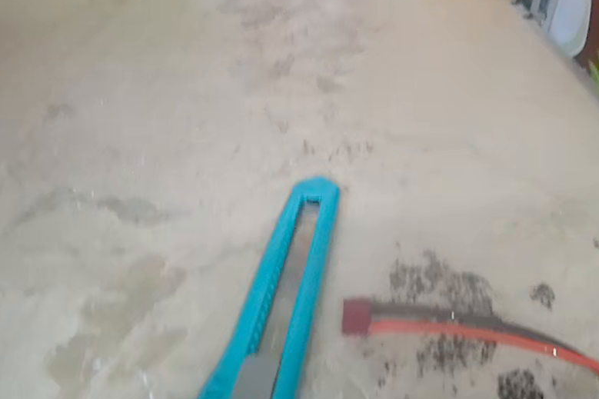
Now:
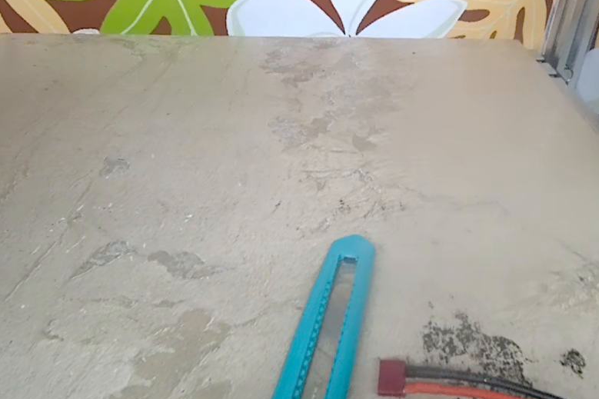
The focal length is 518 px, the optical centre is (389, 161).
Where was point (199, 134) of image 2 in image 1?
[153, 78]
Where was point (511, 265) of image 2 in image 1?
[481, 203]
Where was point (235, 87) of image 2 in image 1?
[192, 29]
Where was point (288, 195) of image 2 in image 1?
[249, 138]
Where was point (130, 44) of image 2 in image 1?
out of view
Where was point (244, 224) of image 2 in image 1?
[201, 168]
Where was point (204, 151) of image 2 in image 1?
[158, 95]
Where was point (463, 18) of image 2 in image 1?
out of view
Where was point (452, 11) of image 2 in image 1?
out of view
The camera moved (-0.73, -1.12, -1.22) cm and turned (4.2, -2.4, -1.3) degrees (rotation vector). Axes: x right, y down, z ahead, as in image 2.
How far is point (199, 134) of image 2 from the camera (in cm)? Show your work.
In image 1: (153, 78)
Lens distortion: small, but non-square pixels can throw off triangulation
Depth by eye ≈ 34.9 cm
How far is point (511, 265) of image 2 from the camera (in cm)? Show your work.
In image 1: (481, 203)
Lens distortion: small, but non-square pixels can throw off triangulation
Depth by eye ≈ 28.5 cm
